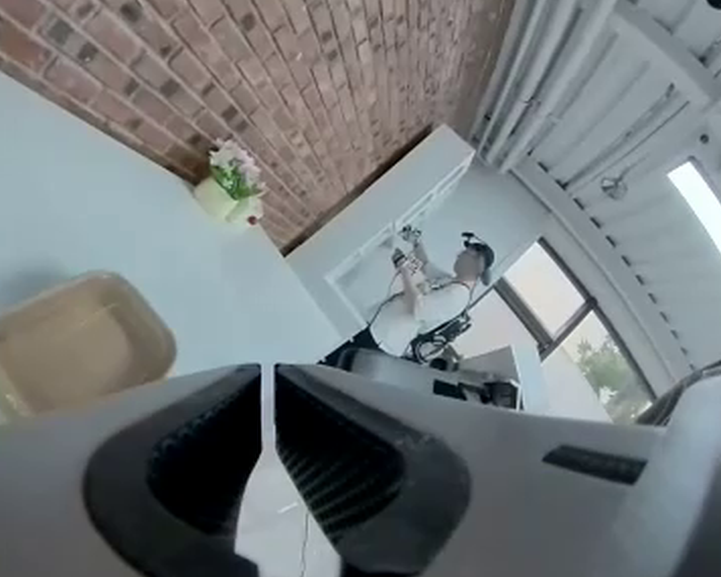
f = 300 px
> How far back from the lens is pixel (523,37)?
125.8 cm
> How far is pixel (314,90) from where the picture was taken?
76.5 cm
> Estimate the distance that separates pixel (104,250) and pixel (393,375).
35.9 cm
